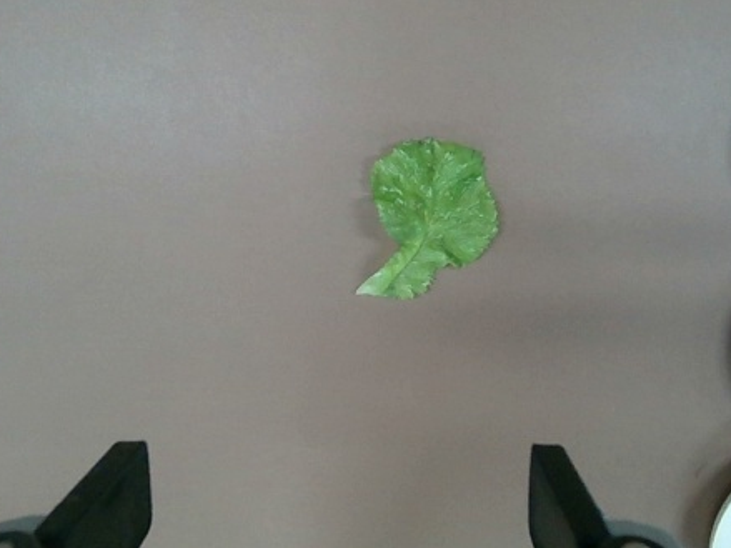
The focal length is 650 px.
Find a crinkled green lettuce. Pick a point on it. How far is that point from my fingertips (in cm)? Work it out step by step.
Where the fingertips would meet: at (339, 481), depth ≈ 16.4 cm
Crinkled green lettuce: at (432, 195), depth ≈ 60.1 cm
Ahead = object depth − fingertip depth = 60.1 − 16.4 = 43.7 cm
Right of the fingertips ≈ 5.9 cm
Down from the fingertips ≈ -10.1 cm
Distance = √(ahead² + right² + down²) = √(43.7² + 5.9² + (-10.1)²) = 45.2 cm
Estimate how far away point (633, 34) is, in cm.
59.8
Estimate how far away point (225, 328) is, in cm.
62.6
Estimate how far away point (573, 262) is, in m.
0.63
